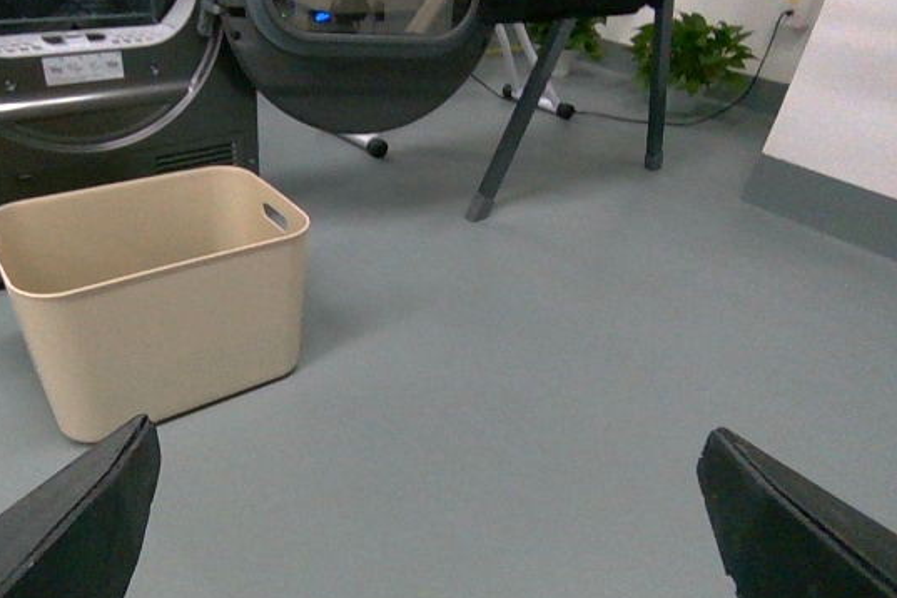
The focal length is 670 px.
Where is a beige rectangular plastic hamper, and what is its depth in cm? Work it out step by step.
Pixel: (157, 286)
Edges: (21, 331), (304, 244)
Size in pixels = √((304 − 21)² + (331 − 244)²) = 296 px
Actual size ≈ 34.9 cm
Distance = focal length × actual size ÷ size in pixels = 670 × 34.9 ÷ 296 = 79.0 cm
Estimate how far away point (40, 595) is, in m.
0.071
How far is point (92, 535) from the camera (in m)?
0.080
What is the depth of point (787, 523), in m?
0.082
